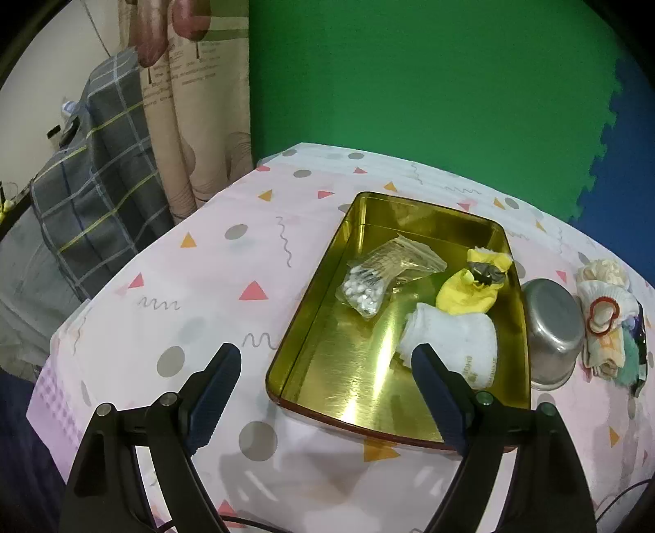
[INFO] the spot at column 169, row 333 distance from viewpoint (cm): 21.0
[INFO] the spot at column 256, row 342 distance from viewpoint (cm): 20.5
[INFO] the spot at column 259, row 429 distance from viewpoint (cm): 15.8
